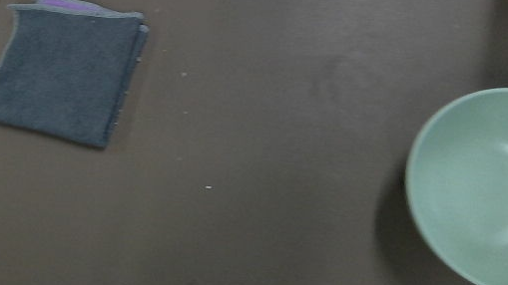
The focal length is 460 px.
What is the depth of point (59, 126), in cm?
40.6
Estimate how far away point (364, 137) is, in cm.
37.0
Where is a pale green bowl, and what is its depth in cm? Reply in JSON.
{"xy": [461, 180], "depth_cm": 34.0}
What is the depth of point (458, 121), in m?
0.323
